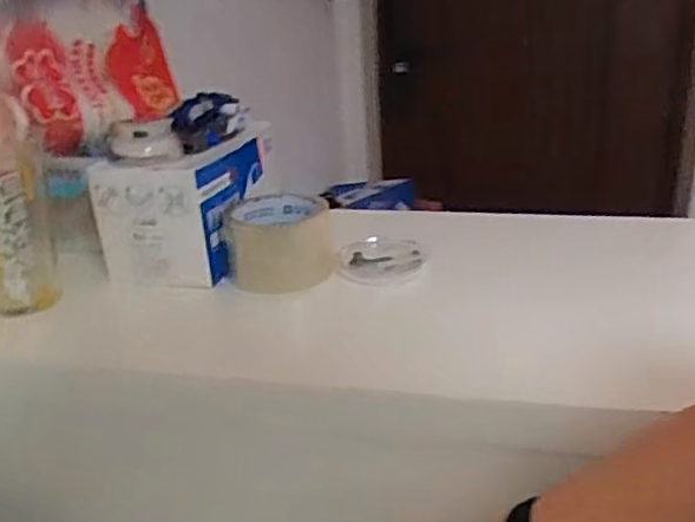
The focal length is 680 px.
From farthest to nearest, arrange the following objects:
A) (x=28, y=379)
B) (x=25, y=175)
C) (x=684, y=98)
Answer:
1. (x=684, y=98)
2. (x=25, y=175)
3. (x=28, y=379)

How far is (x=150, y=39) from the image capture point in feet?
2.518

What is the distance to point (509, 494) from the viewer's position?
444 mm

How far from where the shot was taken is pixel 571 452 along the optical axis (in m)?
0.414

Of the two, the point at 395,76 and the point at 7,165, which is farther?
the point at 395,76

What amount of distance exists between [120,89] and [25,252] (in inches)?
8.89

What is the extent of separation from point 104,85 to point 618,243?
551 millimetres

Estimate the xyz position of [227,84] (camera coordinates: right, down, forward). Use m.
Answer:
(-0.393, -0.578, 2.259)

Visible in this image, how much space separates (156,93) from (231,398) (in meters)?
0.387

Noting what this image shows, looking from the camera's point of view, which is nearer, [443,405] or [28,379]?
[443,405]

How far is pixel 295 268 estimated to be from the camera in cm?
60.7

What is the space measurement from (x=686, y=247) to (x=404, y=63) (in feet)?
5.173

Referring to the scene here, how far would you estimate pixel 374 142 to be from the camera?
87.48 inches

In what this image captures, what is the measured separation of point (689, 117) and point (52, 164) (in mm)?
1477

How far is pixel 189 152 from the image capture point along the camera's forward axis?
64.8cm

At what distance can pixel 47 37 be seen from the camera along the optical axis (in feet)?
2.083

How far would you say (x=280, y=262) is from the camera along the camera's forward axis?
1.971ft

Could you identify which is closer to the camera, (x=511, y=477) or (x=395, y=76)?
(x=511, y=477)

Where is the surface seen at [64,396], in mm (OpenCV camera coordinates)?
(-216, 103, 531)

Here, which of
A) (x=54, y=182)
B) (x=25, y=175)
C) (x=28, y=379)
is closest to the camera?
(x=28, y=379)

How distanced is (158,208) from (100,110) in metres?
0.163

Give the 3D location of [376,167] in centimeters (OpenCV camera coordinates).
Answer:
(10.0, -31.5, 229.4)

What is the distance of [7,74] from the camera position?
2.002 ft
